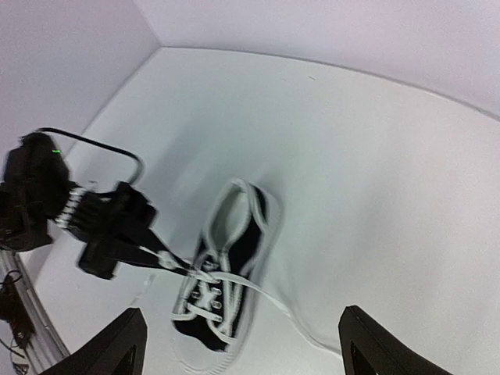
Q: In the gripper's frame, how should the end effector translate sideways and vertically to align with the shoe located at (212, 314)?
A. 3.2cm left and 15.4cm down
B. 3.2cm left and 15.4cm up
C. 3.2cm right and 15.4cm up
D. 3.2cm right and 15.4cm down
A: A
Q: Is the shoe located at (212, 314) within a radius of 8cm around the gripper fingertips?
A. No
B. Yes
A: A
